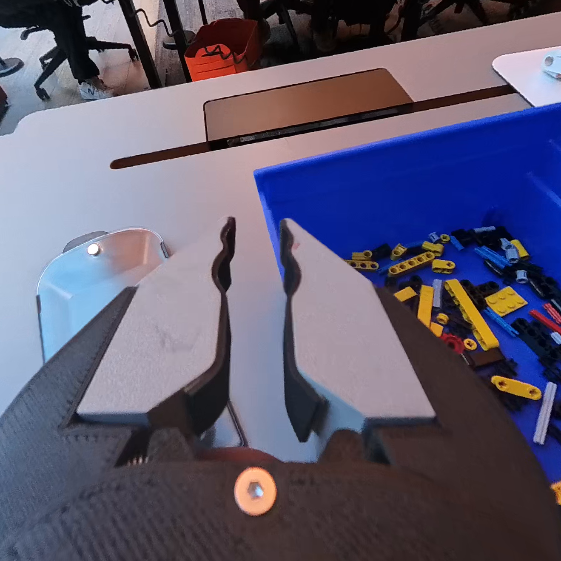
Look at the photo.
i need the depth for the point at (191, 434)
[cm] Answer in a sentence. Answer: The distance from the camera to the point at (191, 434) comes out to 7.4 centimetres.
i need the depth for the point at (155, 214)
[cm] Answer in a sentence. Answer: The distance from the camera to the point at (155, 214) comes out to 33.9 centimetres.
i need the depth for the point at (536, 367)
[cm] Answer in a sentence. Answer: The distance from the camera to the point at (536, 367) comes out to 23.8 centimetres.
